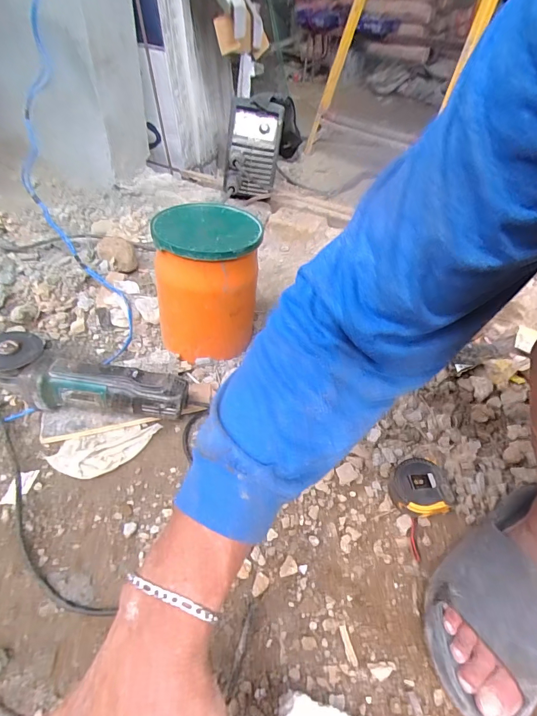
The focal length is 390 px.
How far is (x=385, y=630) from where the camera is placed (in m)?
0.407

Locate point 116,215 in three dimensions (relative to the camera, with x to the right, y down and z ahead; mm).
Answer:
(-421, -393, 1069)

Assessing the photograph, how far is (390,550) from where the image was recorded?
46.4cm

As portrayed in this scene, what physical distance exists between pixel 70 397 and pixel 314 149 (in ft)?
5.472

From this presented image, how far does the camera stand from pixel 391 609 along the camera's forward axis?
1.376 ft

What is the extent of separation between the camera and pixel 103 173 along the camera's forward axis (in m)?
1.151

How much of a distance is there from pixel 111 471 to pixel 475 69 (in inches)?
21.10

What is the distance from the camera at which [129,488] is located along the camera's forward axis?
50.2cm

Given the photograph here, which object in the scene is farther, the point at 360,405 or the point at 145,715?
the point at 360,405

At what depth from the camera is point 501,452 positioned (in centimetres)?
58.2

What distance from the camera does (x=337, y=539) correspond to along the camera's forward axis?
470 millimetres

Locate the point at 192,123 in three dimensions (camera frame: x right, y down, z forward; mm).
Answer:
(-255, -781, 1288)

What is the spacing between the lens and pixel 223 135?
1477 millimetres

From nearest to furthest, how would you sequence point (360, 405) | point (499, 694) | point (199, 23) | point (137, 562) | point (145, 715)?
point (145, 715) < point (360, 405) < point (499, 694) < point (137, 562) < point (199, 23)

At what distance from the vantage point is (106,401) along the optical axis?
531mm

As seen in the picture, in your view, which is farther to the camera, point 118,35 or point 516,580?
point 118,35

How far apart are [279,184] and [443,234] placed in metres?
1.389

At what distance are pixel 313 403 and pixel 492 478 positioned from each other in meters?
0.437

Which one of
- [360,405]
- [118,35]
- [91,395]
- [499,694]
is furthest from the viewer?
[118,35]

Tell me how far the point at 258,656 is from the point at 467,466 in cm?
36.6

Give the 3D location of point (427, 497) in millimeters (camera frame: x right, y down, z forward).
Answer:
(196, 172, 477)

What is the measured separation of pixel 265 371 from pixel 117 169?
1.146m

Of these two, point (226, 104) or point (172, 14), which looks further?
point (226, 104)
